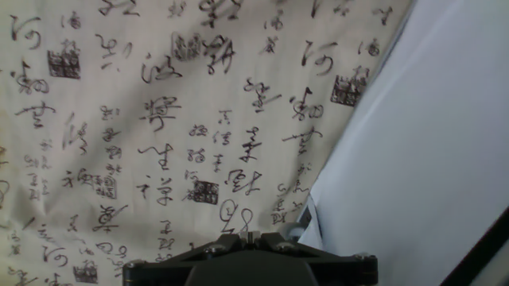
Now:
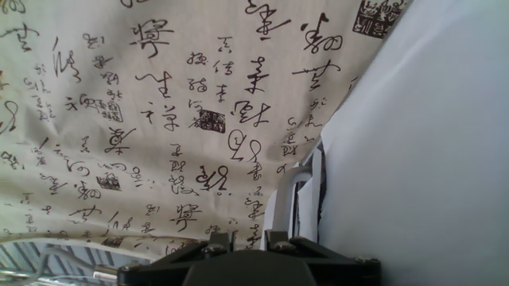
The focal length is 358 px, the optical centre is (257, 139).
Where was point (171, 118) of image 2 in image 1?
[165, 192]
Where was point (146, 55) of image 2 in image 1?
[153, 128]
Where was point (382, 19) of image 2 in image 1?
[353, 90]
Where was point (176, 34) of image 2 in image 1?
[182, 109]
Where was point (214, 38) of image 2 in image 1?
[216, 112]
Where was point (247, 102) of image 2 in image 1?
[241, 171]
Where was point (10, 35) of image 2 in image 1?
[26, 113]
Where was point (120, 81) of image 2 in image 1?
[122, 155]
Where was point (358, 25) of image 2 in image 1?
[334, 96]
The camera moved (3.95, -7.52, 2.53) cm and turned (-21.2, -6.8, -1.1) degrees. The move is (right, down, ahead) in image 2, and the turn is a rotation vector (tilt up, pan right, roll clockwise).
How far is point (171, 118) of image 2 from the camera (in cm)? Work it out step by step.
Same point in image 1: (165, 192)
Lens distortion: small
Without the rotation = (165, 192) rotated by (21.2, 6.8, 1.1) degrees = (209, 57)
Disparity in y = 57 - 118 = -61 px
Pixels from centre = 57 - 139 = -82 px
Depth = (focal length · move down - pixels from centre · move ahead) / disparity = (358 · (-7.52) - (-82) · 2.53) / (-61) = (-2692.16 - (-207.46)) / (-61) = -2484.7 / (-61) = 40.7 cm
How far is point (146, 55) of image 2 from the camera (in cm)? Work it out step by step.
Same point in image 1: (153, 128)
Lens distortion: small
Without the rotation = (153, 128) rotated by (21.2, 6.8, 1.1) degrees = (193, -12)
Disparity in y = -12 - 55 = -67 px
Pixels from centre = -12 - 139 = -151 px
Depth = (focal length · move down - pixels from centre · move ahead) / disparity = (358 · (-7.52) - (-151) · 2.53) / (-67) = (-2692.16 - (-382.03)) / (-67) = -2310.13 / (-67) = 34.5 cm
